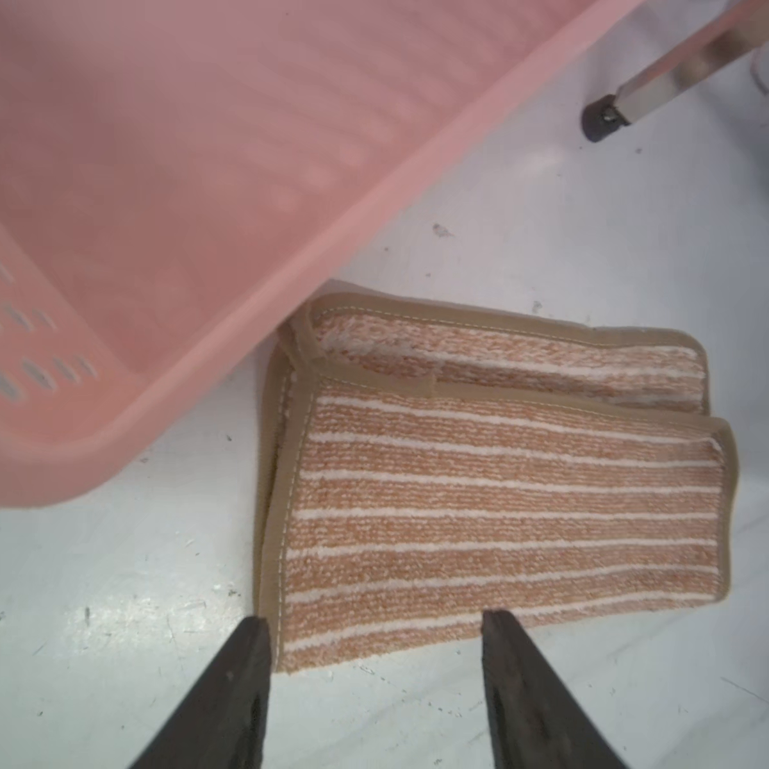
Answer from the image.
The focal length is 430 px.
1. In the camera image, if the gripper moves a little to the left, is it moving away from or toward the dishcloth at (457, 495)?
away from
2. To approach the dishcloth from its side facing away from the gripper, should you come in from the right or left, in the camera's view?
right
